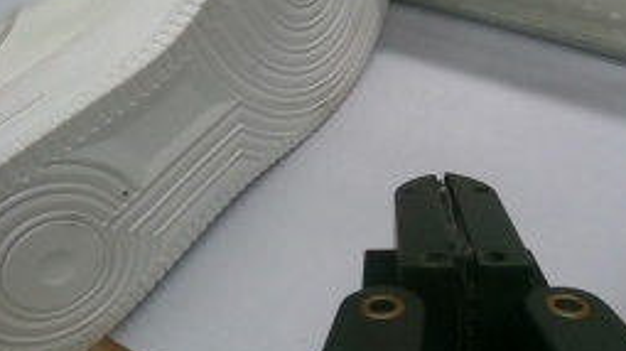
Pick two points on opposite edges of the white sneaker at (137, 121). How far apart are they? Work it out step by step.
True span ≈ 10.9 cm
Opposite edges: (32, 5), (218, 211)
Apparent span = sqrt((218 - 32)^2 + (211 - 5)^2) = 278 px
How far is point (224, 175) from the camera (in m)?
0.226
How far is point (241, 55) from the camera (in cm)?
21.3
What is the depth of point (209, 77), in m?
0.203
